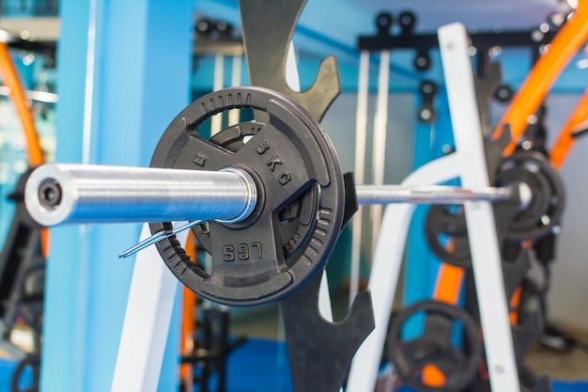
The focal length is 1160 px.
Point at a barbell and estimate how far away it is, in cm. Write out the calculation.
Pixel: (236, 196)
Endpoints: (25, 196), (533, 196)
Size in pixels = 533 - 25 = 508 px
Real size ≈ 85.0 cm
Depth = focal length × real size / size in pixels = 1160 × 85.0 / 508 = 194.1 cm
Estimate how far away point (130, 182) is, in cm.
165.4
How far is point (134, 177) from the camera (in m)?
1.667
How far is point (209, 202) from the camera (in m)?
1.795
